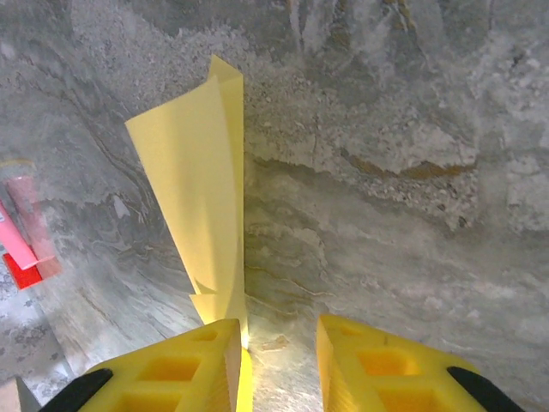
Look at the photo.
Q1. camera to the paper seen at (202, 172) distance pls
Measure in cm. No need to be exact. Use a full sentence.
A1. The distance from the camera to the paper seen at (202, 172) is 16 cm.

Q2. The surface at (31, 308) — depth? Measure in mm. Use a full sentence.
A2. The range from the camera to the surface at (31, 308) is 629 mm.

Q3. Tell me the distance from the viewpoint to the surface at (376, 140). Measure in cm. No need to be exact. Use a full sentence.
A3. Looking through the camera, the surface at (376, 140) is about 10 cm away.

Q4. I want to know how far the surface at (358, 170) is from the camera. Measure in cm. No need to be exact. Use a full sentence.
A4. Looking through the camera, the surface at (358, 170) is about 11 cm away.

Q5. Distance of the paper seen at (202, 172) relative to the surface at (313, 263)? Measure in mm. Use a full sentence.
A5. The distance from the surface at (313, 263) to the paper seen at (202, 172) is 70 mm.

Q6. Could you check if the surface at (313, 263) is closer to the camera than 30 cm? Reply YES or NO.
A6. YES.

